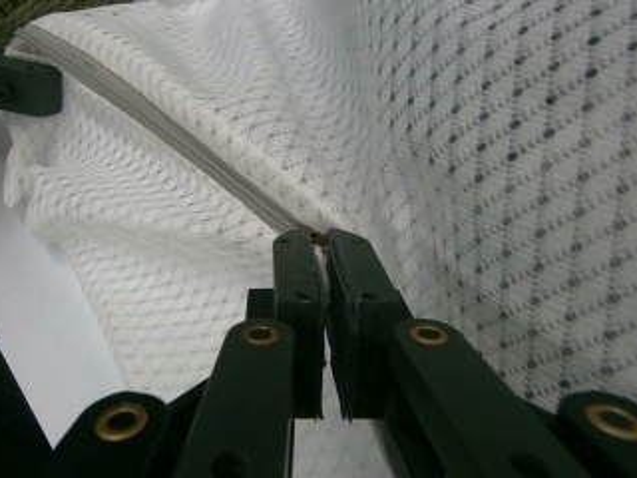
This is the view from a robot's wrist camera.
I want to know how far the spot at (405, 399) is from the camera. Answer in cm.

7.0 centimeters

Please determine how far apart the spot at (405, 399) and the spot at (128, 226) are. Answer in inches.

5.2 inches

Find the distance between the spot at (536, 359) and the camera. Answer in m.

0.119 meters

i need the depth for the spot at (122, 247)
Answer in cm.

16.9 centimeters

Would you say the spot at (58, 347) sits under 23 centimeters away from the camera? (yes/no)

yes

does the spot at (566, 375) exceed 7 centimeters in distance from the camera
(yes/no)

yes

